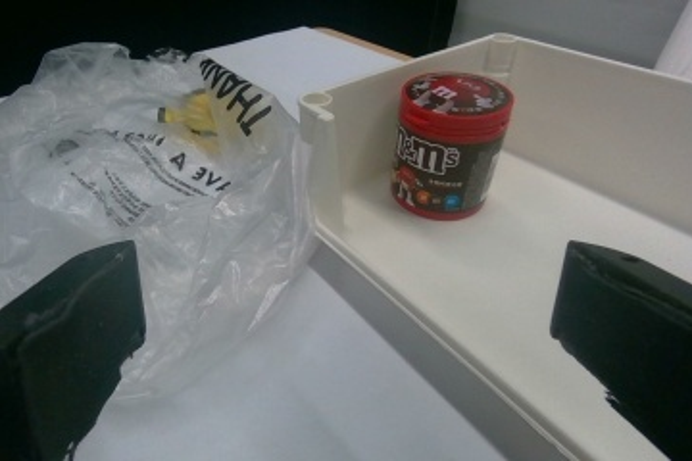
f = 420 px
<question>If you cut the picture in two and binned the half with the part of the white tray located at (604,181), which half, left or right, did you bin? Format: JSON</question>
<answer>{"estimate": "right"}</answer>
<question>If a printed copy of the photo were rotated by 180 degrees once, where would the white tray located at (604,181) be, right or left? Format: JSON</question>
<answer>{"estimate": "left"}</answer>
